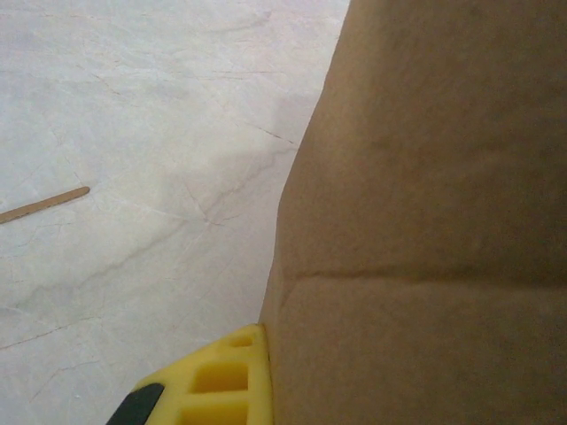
1. After a 4.9 centimetres push forward along its pointing axis, is the end effector still shy of the small wooden stick? Answer yes or no.
yes
2. Quick one: lateral offset from the jaws to the cardboard at (414,309)? Roughly is fine.
2 centimetres to the right
3. Sideways move to line up with the small wooden stick, please. Roughly is fine.
11 centimetres to the left
4. Guess how far the cardboard at (414,309) is from the lens. Roughly is fine.
5 centimetres
5. Which direction along the image's vertical axis must the gripper shift to point at the cardboard at (414,309)?
up
